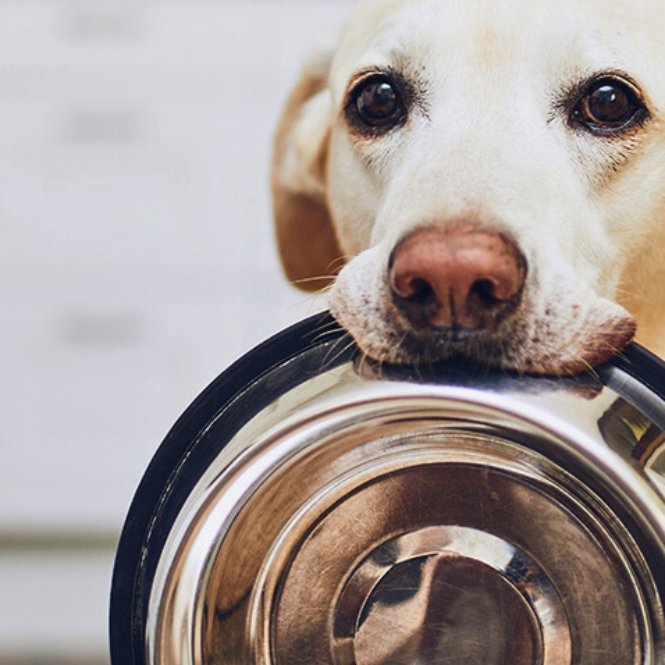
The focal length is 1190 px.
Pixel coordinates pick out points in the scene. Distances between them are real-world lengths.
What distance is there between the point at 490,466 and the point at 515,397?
0.06 m

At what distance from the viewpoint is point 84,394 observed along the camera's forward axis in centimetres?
212

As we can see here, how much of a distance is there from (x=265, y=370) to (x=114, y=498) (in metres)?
1.75

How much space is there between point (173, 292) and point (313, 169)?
1325mm

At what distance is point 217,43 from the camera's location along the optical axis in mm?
2060

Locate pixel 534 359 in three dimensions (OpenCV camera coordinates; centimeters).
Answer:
(7, 1, 43)

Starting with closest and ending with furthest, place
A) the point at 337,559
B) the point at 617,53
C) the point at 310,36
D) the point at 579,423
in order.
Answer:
the point at 579,423 → the point at 337,559 → the point at 617,53 → the point at 310,36

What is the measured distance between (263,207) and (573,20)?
150 centimetres

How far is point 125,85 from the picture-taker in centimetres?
208

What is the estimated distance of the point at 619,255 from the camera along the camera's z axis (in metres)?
0.64

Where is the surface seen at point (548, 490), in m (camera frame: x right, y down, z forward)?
(0.08, 0.06, 0.44)

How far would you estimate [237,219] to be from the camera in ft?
6.86

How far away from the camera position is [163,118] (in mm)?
2083

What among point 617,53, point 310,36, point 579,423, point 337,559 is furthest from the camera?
point 310,36

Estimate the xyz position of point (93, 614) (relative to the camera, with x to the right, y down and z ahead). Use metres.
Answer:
(-0.42, 0.49, 2.15)

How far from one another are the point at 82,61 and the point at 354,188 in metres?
1.48

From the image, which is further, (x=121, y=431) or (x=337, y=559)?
(x=121, y=431)

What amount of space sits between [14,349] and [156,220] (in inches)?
13.4

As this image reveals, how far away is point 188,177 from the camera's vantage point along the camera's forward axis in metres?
2.08

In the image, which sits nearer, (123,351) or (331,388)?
(331,388)

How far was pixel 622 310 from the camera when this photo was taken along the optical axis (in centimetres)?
48

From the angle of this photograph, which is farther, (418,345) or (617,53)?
(617,53)

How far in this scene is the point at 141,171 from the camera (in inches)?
82.3
